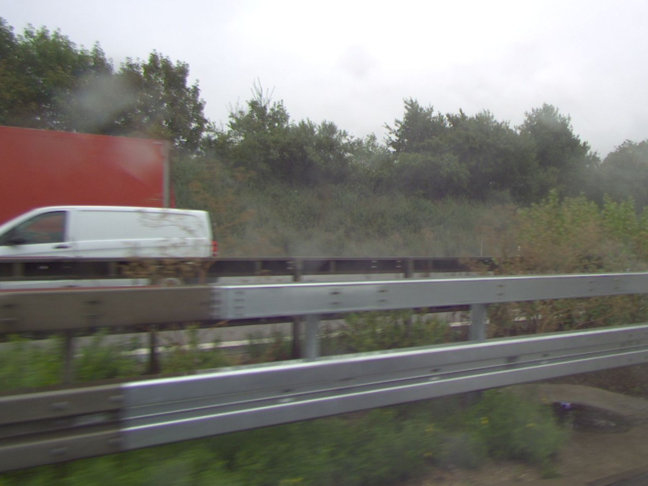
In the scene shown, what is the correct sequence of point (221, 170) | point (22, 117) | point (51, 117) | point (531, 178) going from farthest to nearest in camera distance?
point (531, 178)
point (51, 117)
point (22, 117)
point (221, 170)

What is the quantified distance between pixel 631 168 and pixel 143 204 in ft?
143

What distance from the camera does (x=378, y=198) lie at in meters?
32.5

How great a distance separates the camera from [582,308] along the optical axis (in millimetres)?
6116

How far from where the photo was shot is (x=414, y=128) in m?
40.3

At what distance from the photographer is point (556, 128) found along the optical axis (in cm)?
4105

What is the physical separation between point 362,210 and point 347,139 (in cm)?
586

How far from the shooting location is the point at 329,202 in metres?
29.8

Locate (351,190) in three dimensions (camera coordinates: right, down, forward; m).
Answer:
(1.71, -3.08, 31.34)

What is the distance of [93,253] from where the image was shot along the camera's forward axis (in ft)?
34.8

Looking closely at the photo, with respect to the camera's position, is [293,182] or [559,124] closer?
[293,182]

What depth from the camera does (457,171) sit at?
35055 mm

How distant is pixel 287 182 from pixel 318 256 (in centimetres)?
2626

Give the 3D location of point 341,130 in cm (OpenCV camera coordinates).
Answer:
(120, -698, 3358)

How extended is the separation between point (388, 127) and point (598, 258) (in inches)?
1350

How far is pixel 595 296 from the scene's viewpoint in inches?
233

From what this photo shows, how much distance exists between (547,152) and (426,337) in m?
41.0

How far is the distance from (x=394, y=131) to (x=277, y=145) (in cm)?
1259

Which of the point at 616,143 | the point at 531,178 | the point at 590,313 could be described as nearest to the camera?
the point at 590,313

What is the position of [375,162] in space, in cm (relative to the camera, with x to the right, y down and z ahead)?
(363, -542, 3618)

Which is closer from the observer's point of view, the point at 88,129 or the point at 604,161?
the point at 88,129

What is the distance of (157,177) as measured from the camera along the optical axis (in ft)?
48.3

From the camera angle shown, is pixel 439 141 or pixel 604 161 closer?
pixel 439 141
